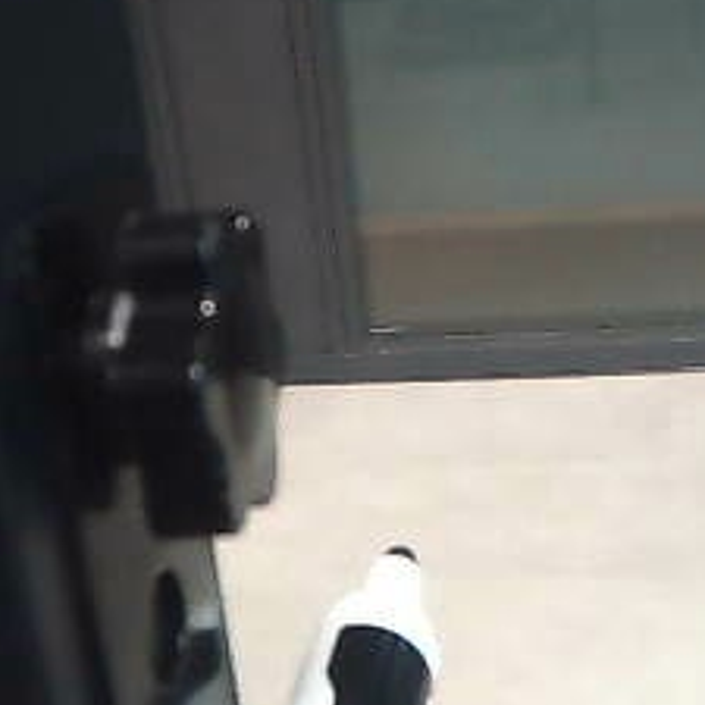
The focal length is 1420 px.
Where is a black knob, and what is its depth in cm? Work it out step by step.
Position in the image: (180, 336)
Edges: (181, 214), (181, 534)
Size in the image = 534 - 214 = 320 px
Real size: about 2.1 cm
Distance from the camera = focal length * real size / size in the image = 1420 * 2.1 / 320 = 9.3 cm
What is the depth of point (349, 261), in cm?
214.7
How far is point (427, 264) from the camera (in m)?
2.18
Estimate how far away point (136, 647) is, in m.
0.10
